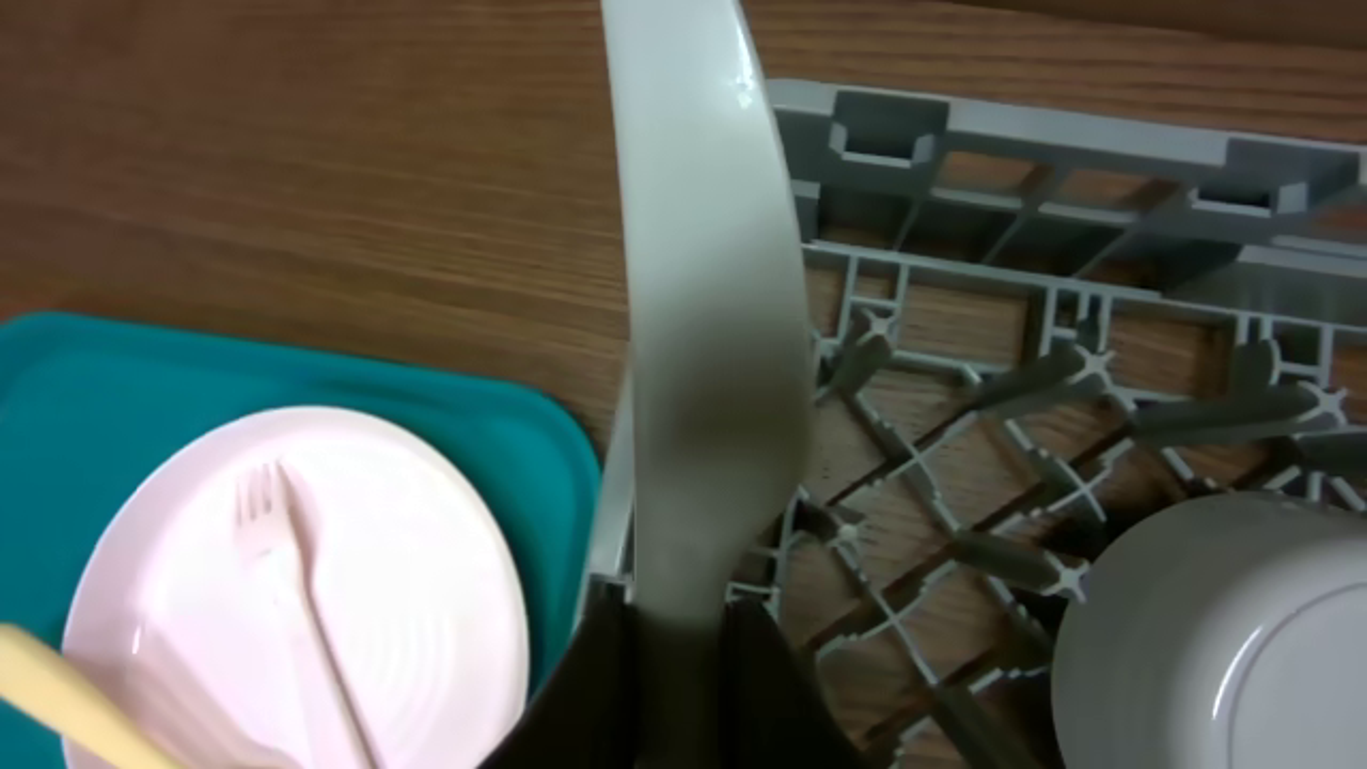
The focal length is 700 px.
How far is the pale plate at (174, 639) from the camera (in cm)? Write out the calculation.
True size ≈ 17.6 cm
Edges: (80, 585), (520, 590)
Size in pixels = sqrt((520 - 80)^2 + (590 - 585)^2) = 440 px
Distance from the camera = focal length * true size / size in pixels = 700 * 17.6 / 440 = 28.0 cm
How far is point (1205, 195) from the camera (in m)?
0.189
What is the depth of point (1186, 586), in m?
0.169
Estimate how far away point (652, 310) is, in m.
0.096
